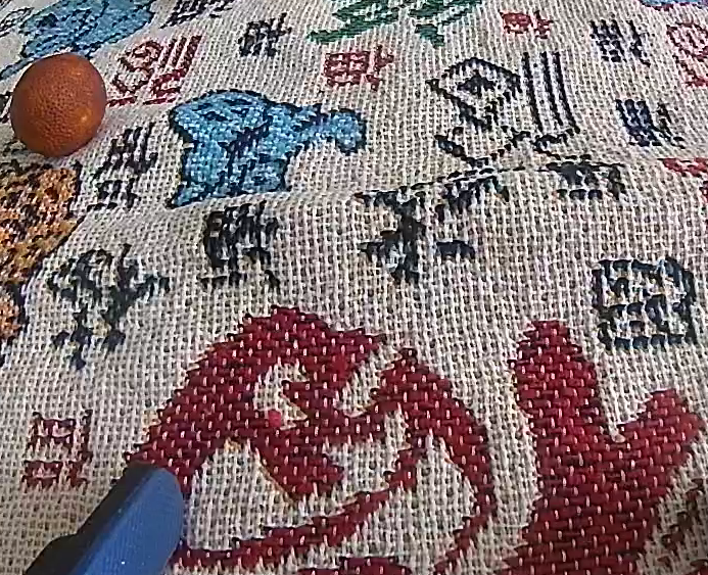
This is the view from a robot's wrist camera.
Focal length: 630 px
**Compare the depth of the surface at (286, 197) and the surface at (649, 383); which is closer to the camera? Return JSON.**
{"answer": "surface at (649, 383)"}

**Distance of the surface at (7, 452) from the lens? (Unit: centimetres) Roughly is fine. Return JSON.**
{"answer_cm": 13}

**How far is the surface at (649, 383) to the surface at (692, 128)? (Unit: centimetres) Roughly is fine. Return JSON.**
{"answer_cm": 9}

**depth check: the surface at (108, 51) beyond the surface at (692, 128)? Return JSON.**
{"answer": true}

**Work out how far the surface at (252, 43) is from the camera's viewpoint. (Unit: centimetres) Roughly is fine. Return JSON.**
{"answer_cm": 21}

